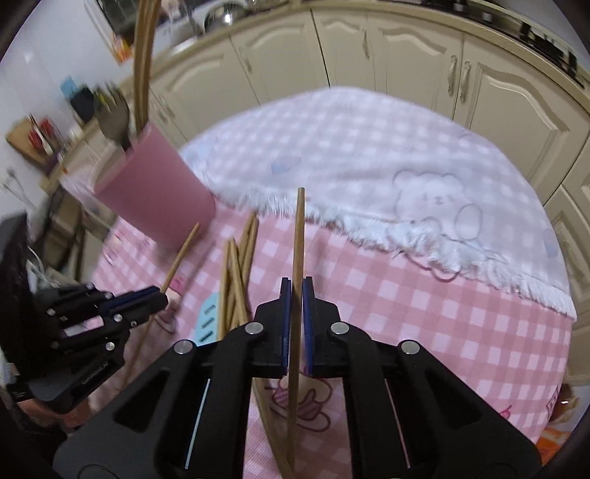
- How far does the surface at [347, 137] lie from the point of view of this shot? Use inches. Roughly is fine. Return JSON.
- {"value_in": 9}
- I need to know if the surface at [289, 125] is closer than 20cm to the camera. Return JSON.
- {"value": false}
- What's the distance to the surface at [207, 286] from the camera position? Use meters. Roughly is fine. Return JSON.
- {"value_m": 0.18}
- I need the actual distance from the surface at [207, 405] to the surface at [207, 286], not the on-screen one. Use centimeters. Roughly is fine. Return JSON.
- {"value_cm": 15}
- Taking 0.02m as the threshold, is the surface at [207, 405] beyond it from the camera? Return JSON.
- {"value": true}
